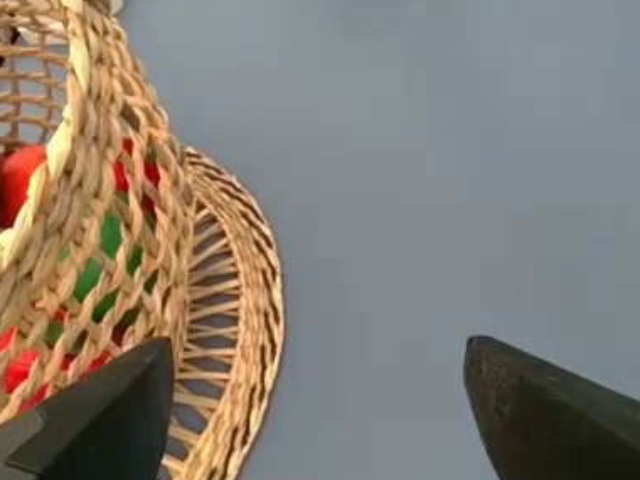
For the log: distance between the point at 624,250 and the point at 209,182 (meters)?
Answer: Just about 0.274m.
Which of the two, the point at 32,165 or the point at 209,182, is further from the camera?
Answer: I think the point at 209,182.
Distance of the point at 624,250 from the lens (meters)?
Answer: Looks like 0.329m.
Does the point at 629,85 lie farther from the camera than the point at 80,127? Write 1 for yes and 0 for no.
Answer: 1
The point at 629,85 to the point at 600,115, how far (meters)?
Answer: About 0.034m, straight-line.
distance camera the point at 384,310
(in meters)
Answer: Estimated at 0.335m.
